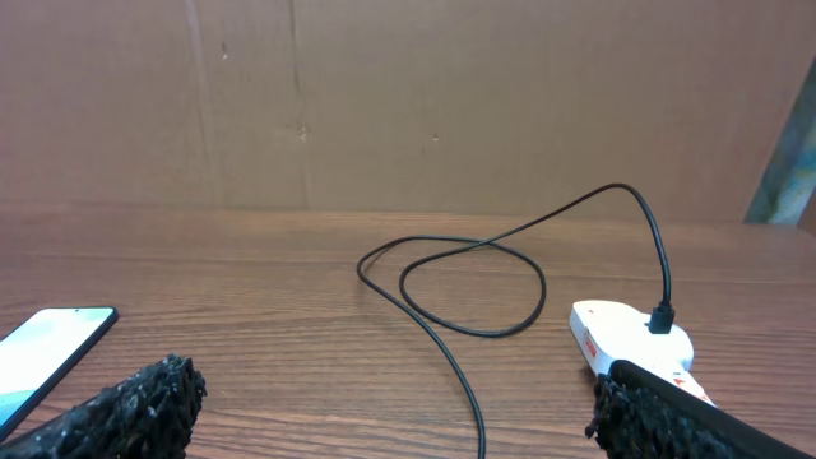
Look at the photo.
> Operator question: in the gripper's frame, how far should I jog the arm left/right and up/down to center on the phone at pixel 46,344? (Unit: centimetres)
30.9 centimetres to the left, 16.6 centimetres down.
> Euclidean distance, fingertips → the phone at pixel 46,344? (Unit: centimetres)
Approximately 40.6 centimetres.
